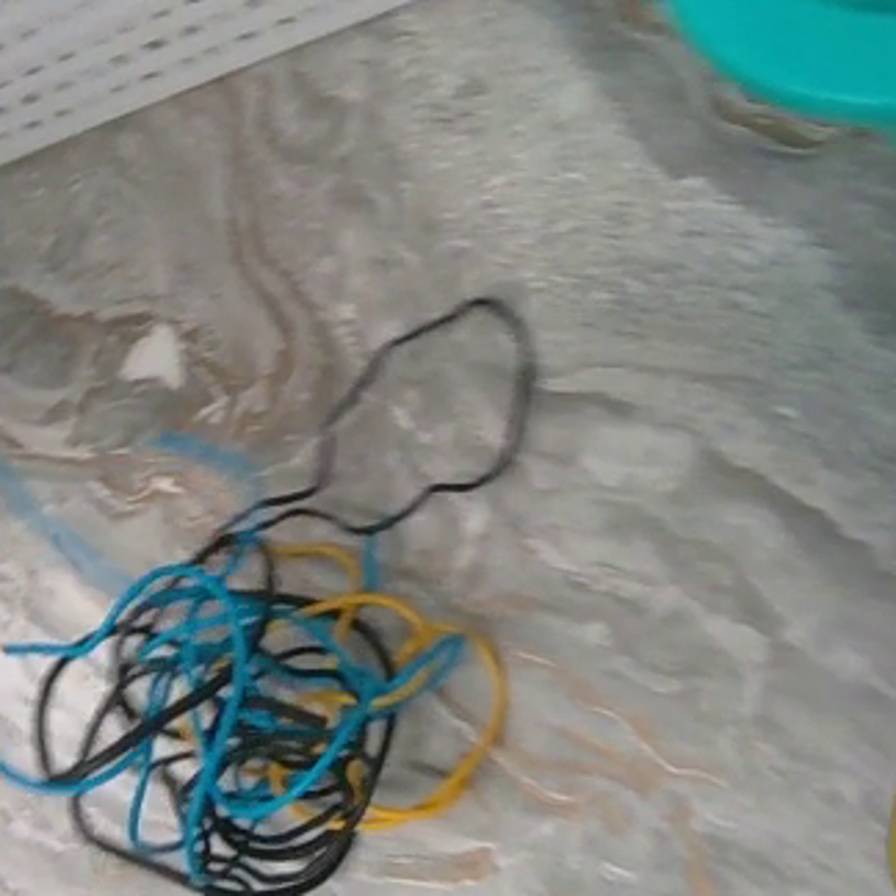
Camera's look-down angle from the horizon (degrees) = 62 deg
